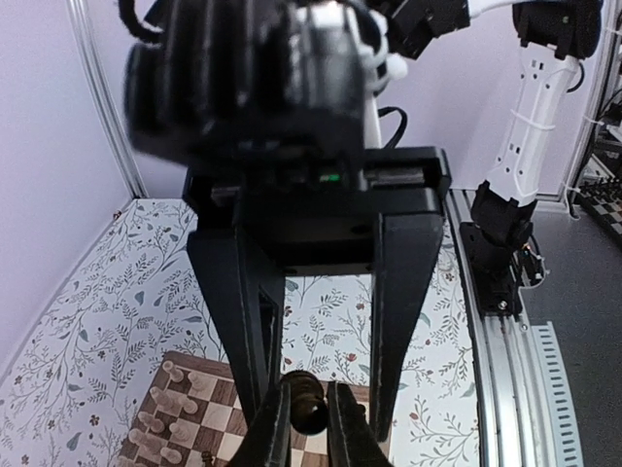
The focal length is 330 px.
the point at (486, 284) camera distance: 44 cm
the point at (504, 28) camera distance: 42 cm
the point at (120, 109) camera distance: 65 cm
the point at (173, 430) camera distance: 28 cm
the point at (249, 341) camera distance: 11 cm
